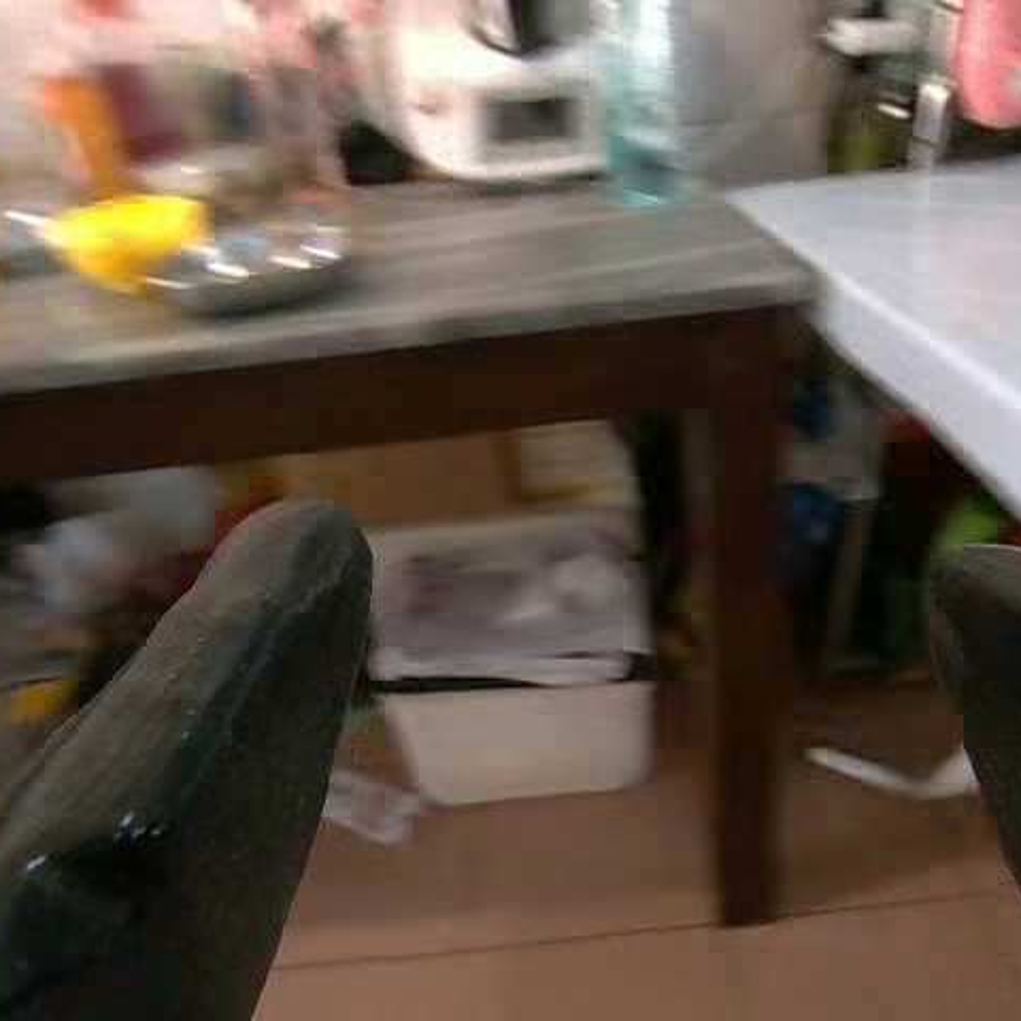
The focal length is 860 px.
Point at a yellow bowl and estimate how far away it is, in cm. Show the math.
Location: (113, 239)
Edges: (65, 260), (207, 225)
Apparent span = √((207 − 65)² + (260 − 225)²) = 146 px
Actual span ≈ 10.6 cm
Distance = focal length × actual span ÷ apparent span = 860 × 10.6 ÷ 146 = 62.4 cm
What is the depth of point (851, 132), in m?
1.009
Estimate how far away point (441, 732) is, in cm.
98.8
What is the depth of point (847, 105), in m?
1.001
